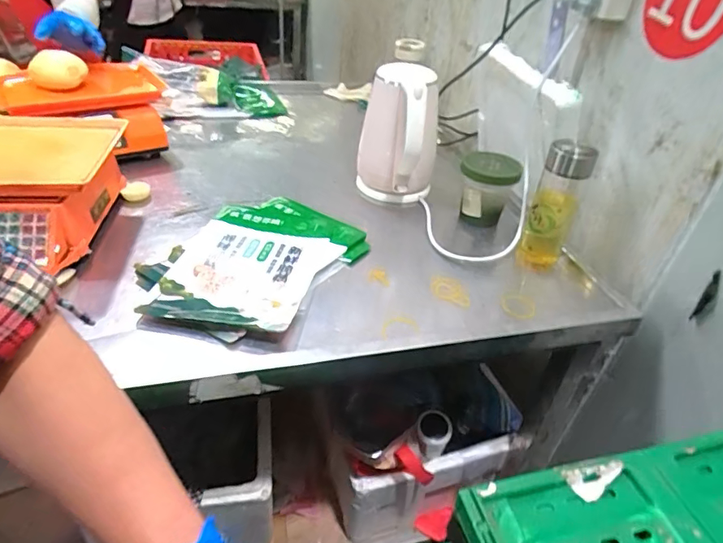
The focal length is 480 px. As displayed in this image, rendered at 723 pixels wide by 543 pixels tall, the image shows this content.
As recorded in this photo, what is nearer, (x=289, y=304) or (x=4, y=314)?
(x=4, y=314)

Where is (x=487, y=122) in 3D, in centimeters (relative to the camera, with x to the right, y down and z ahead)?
(24.9, -29.5, 94.9)

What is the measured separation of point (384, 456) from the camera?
2.608ft

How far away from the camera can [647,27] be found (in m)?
0.667

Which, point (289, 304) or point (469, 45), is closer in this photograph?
point (289, 304)

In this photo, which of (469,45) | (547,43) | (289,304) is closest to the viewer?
(289,304)

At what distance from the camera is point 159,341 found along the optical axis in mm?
585

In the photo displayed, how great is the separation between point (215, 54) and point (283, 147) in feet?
2.466

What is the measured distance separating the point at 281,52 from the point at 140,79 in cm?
166.4

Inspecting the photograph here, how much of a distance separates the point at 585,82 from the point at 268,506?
2.831ft

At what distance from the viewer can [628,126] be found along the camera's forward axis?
707mm

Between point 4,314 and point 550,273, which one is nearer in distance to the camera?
point 4,314

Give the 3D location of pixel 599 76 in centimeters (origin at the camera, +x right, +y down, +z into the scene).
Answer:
(38.2, -31.2, 76.8)

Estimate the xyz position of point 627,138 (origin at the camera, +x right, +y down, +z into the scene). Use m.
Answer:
(0.394, -0.196, 0.708)

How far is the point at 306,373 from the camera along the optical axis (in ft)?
1.785

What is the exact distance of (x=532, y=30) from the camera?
83.9cm

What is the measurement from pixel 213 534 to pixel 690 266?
0.638 metres

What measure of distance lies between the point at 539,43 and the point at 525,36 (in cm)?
2.9

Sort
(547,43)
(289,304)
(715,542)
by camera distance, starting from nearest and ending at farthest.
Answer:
(715,542) → (289,304) → (547,43)

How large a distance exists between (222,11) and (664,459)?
2.518 metres

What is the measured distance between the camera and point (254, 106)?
1.192 meters

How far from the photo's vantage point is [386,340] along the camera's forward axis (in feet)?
1.906

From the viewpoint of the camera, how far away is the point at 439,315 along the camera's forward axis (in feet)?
2.146
